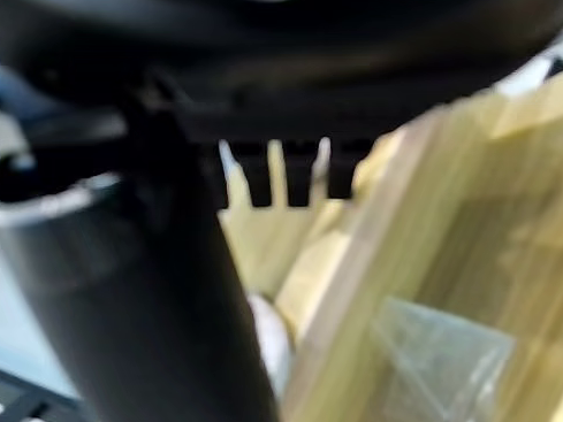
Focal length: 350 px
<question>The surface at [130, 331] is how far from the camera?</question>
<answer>Roughly 0.056 m from the viewpoint.</answer>
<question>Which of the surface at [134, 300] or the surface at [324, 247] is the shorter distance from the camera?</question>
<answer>The surface at [134, 300] is in front.</answer>
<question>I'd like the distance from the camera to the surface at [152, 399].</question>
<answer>I'd estimate 0.063 m.</answer>
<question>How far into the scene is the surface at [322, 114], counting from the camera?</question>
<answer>It's about 0.061 m away.</answer>
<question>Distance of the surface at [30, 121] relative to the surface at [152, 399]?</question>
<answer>About 0.050 m apart.</answer>
